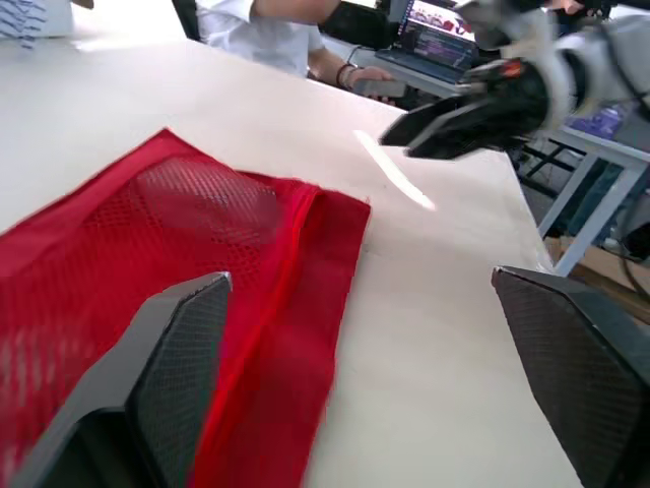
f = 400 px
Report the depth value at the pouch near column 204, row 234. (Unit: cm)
23.2 cm
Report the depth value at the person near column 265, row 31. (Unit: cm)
94.6 cm
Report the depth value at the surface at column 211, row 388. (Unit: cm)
8.6 cm
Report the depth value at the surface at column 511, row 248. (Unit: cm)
34.4 cm
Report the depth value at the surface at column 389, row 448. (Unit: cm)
16.8 cm
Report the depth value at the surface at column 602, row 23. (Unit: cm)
30.3 cm
